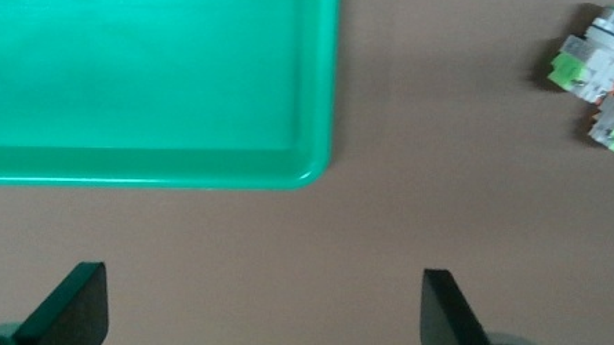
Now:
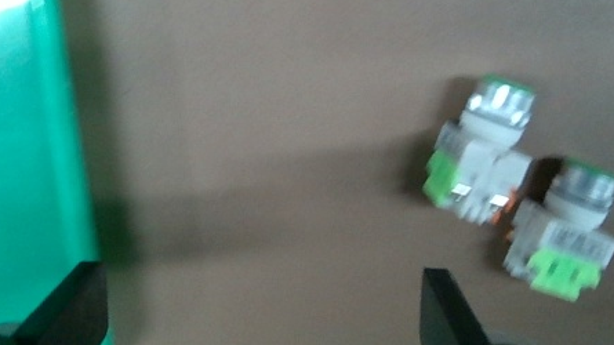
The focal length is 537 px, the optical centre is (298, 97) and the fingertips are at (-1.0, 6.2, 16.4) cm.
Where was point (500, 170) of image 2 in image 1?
[612, 69]
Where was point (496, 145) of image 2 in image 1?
out of view
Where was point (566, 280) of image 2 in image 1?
out of view
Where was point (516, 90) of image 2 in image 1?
out of view
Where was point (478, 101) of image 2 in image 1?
[602, 22]
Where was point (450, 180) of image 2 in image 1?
[577, 73]
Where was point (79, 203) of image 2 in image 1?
[328, 60]
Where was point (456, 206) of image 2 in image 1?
[577, 90]
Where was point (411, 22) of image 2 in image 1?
out of view
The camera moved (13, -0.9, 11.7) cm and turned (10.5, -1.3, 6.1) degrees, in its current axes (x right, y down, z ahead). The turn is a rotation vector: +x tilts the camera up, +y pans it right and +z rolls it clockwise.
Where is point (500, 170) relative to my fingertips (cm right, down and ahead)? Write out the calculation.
Same point in image 1: (612, 69)
Lens distortion: small
Corrected for the turn = (612, 69) rotated by (-10.5, 1.3, -6.1) degrees = (630, 133)
Parallax in x = 630 − 500 = 130 px
Pixels from centre = 630 − 298 = 332 px
Depth = (focal length × move right − pixels from centre × move ahead) / parallax = (537 × 13 − 332 × 11.7) / 130 = (6981 − 3884.4) / 130 = 3096.6 / 130 = 23.8 cm
Right of the camera = (x − centre x) × depth / focal length = (500 − 298) × 23.8 / 537 = 9.0 cm
Down from the camera = (y − centre y) × depth / focal length = (170 − 97) × 23.8 / 537 = 3.2 cm
Offset = (right, down, depth) − fingertips = (9.0, 3.2, 23.8) − (-1.0, 6.2, 16.4) = (10.0, -3.0, 7.4) cm
If I closed now, would that point be between the fingertips? no
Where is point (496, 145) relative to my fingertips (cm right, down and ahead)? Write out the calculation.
Same point in image 1: out of view, so can't triangulate
Depth ≈ 23.5 cm
Right of the camera = (x − centre x) × depth / focal length = (496 − 298) × 23.5 / 537 = 8.7 cm
Down from the camera = (y − centre y) × depth / focal length = (145 − 97) × 23.5 / 537 = 2.1 cm
Offset = (right, down, depth) − fingertips = (8.7, 2.1, 23.5) − (-1.0, 6.2, 16.4) = (9.7, -4.1, 7.1) cm
If I closed now, would that point be between the fingertips? no
